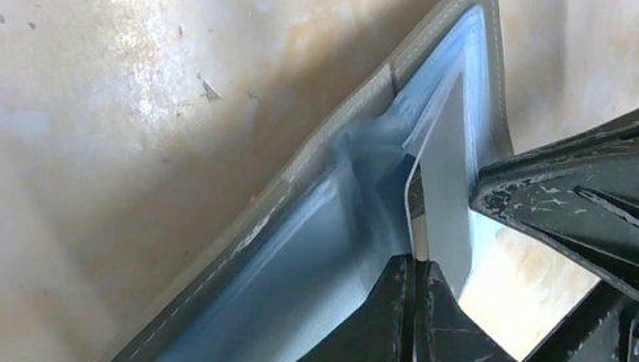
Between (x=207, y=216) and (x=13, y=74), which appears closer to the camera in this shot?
(x=13, y=74)

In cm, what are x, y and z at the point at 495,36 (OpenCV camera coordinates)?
(5.9, -4.9, 18.7)

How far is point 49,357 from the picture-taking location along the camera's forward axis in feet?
0.42

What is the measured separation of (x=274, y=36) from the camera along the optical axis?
0.463ft

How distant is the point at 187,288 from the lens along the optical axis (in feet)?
0.45

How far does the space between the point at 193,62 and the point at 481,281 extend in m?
0.15

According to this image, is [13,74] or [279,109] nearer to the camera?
[13,74]

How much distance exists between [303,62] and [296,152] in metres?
0.02

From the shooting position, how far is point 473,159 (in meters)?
0.19

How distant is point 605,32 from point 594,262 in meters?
0.12

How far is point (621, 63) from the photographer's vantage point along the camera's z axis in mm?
265

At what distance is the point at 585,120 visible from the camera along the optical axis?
0.25 m

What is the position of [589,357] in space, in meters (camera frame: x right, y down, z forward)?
(0.168, 0.110, 0.329)

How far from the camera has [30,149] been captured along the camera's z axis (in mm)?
116

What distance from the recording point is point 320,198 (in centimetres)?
15.0

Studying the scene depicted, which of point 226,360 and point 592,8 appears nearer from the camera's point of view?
point 226,360

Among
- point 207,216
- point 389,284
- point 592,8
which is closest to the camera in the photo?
point 389,284

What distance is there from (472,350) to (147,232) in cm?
8.0

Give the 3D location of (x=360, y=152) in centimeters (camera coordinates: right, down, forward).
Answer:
(1.1, -0.8, 14.9)

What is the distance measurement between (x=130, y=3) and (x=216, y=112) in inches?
1.13

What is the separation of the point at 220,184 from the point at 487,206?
0.09m

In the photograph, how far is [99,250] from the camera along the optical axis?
128mm

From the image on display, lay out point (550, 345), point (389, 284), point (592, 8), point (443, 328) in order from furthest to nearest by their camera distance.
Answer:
point (550, 345), point (592, 8), point (389, 284), point (443, 328)
